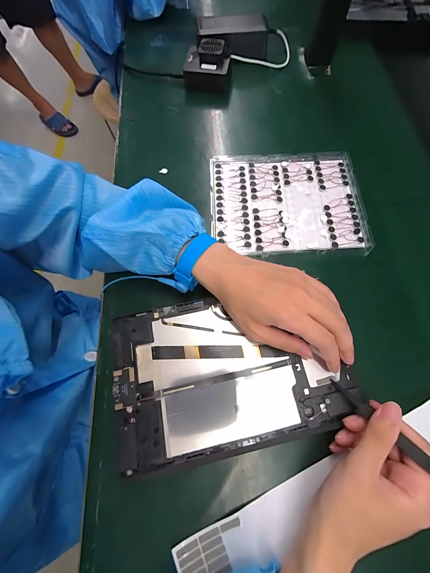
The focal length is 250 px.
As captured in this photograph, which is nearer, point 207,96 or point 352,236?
point 352,236

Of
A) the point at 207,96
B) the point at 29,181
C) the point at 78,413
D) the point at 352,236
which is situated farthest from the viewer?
the point at 207,96

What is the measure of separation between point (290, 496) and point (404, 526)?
0.096 m

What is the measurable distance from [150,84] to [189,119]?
0.425 feet

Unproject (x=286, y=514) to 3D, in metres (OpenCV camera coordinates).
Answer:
(0.069, 0.215, 0.233)

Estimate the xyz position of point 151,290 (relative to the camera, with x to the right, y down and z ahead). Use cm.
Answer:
(-8.1, 0.3, 33.3)

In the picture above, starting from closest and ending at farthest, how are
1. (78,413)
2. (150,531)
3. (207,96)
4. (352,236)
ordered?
(150,531)
(352,236)
(78,413)
(207,96)

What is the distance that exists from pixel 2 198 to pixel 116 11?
0.566m

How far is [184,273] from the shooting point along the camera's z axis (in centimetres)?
26.6

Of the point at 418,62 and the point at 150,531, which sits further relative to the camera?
the point at 418,62

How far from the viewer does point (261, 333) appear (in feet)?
0.789

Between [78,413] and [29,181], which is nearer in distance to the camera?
[29,181]

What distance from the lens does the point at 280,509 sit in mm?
236

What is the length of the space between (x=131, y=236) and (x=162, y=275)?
0.059m

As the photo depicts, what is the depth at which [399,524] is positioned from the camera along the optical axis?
0.577 ft

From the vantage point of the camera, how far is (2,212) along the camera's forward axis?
0.248 m

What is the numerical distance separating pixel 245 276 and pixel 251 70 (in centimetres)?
44.3

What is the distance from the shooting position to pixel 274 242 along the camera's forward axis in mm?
324

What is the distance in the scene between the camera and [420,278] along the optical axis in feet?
1.075

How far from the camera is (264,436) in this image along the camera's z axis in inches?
9.23

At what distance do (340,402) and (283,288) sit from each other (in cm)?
12.7

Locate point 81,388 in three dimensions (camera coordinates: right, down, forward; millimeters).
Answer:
(-170, 130, 339)

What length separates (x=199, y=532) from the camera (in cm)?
23.4
